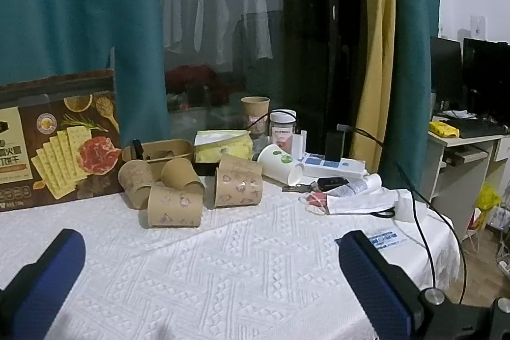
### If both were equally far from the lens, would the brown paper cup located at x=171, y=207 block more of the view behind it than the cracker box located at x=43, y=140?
no

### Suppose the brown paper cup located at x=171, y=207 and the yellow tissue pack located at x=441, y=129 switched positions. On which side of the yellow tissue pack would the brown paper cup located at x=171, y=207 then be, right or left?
right

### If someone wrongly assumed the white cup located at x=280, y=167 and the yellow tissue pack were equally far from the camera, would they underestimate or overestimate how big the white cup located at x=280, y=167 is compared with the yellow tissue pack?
overestimate

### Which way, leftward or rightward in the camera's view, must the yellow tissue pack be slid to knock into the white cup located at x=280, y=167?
leftward

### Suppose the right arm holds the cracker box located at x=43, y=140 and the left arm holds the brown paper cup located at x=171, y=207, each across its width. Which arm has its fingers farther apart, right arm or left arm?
right arm

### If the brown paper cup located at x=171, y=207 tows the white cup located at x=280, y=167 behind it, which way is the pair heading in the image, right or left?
left

